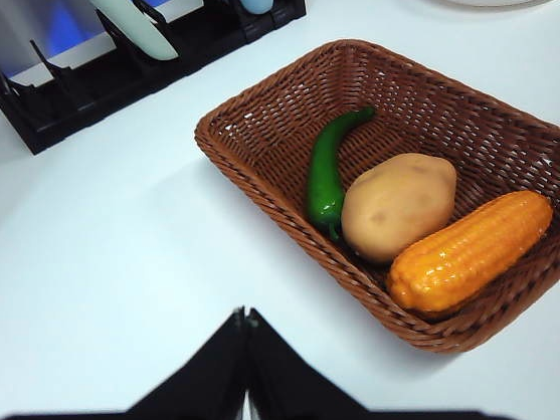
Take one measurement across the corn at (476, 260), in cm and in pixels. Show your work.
Real span ≈ 4.3 cm
Edges: (455, 222), (489, 282)
Span in the image = sqrt((489 - 455)^2 + (282 - 222)^2) = 69 px
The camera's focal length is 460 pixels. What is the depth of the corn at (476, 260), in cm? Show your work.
Depth = focal length * real span / span in the image = 460 * 4.3 / 69 = 28.7 cm
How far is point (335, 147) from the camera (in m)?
0.401
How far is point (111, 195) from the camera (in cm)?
48.1
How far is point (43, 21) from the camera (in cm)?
68.5
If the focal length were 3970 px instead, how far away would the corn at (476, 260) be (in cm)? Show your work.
Depth = focal length * real span / span in the image = 3970 * 4.3 / 69 = 247.4 cm
